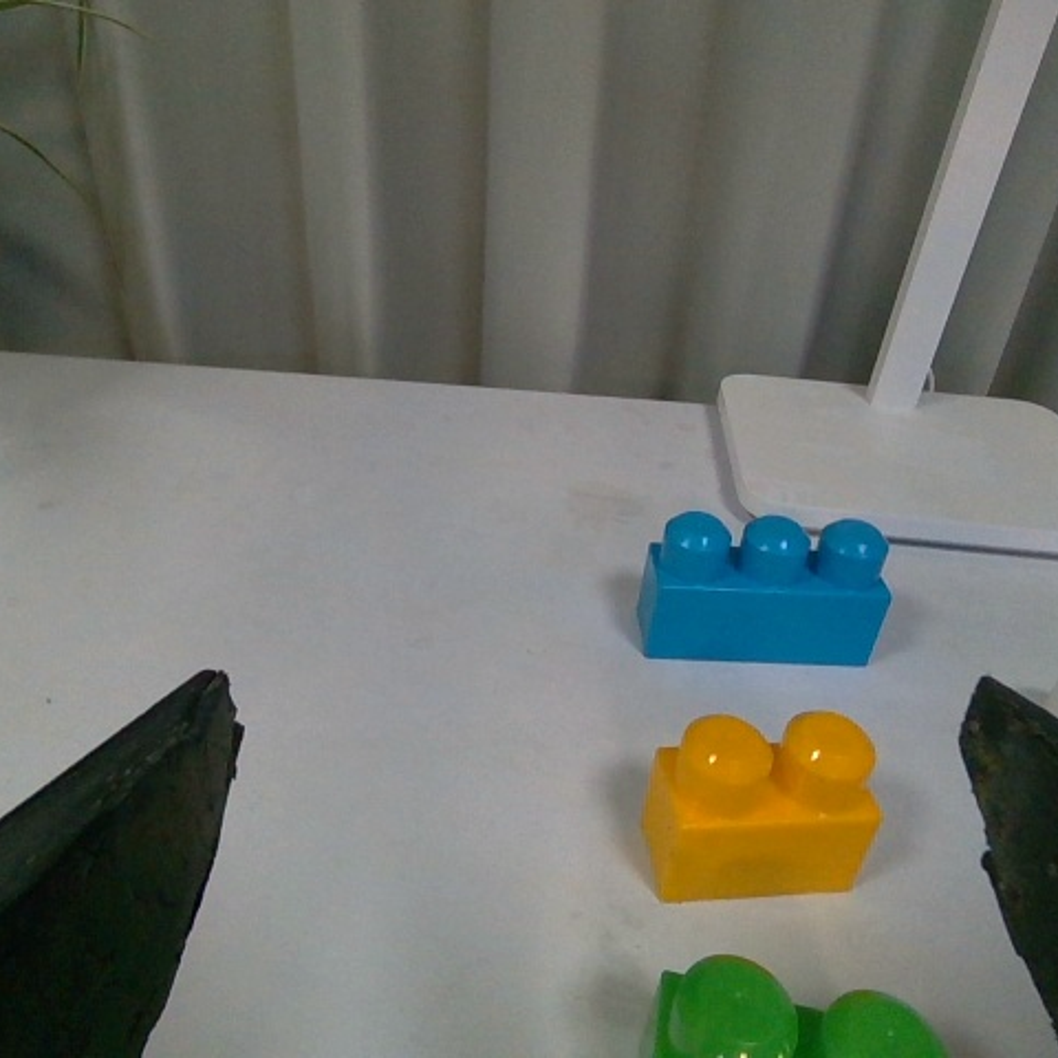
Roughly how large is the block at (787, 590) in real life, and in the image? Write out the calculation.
Physical size ≈ 9.9 cm
Edge pixels: (643, 583), (890, 595)
Size in the image = √((890 - 643)² + (595 - 583)²) = 247 px
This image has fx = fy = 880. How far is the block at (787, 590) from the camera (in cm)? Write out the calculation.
Distance = focal length × physical size / size in the image = 880 × 9.9 / 247 = 35.3 cm
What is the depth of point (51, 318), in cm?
65.5
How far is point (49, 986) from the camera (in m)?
0.067
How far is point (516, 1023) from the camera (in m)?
0.245
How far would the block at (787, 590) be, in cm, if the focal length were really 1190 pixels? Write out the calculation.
Distance = focal length × physical size / size in the image = 1190 × 9.9 / 247 = 47.7 cm
